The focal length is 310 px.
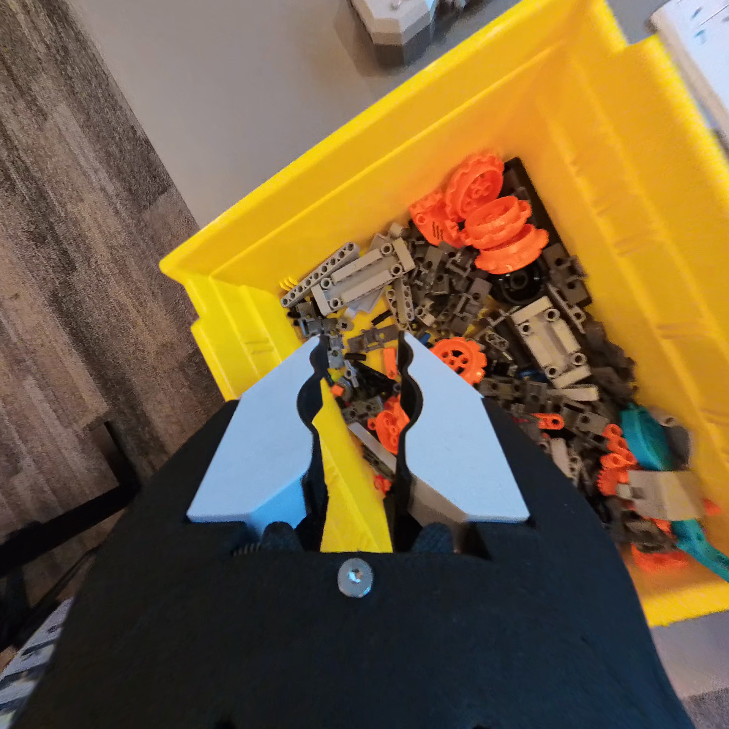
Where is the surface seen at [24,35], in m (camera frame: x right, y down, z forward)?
(-1.203, -1.164, 1.084)

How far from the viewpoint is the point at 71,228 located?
3.698 ft

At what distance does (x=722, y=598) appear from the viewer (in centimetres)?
16.1

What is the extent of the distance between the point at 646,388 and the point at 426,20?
25.7cm

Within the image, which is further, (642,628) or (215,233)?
(215,233)

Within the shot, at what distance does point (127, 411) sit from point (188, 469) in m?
1.397

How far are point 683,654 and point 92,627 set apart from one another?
35.2 cm

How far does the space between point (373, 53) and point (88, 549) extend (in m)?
1.834

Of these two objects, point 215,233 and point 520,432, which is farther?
point 215,233

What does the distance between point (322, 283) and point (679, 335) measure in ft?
0.651

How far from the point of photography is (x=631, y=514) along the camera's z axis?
176 mm

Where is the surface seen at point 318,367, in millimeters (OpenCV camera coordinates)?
(-18, 1, 119)

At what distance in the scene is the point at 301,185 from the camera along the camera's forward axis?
0.462 ft

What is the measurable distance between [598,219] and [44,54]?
185.2 cm

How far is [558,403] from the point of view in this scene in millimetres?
191

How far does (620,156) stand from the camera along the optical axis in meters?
0.130

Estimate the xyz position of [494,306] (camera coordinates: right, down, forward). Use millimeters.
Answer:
(90, -40, 212)

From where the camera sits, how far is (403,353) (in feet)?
0.414

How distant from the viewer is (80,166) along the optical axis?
43.07 inches

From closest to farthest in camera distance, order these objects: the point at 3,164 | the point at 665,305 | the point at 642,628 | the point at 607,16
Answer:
the point at 642,628
the point at 607,16
the point at 665,305
the point at 3,164

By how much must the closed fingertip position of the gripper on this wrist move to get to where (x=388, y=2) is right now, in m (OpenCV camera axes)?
(0.015, -0.200, 0.028)

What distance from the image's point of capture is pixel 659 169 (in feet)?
0.392

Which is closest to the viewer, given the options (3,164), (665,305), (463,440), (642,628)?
(642,628)

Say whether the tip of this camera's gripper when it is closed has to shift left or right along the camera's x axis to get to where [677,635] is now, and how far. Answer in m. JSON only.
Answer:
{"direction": "right", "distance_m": 0.219}

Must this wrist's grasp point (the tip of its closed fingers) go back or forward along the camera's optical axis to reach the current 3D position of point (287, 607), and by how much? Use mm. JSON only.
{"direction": "back", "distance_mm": 106}

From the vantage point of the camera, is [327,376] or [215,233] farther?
[327,376]

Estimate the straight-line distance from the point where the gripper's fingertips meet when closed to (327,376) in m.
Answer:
0.091
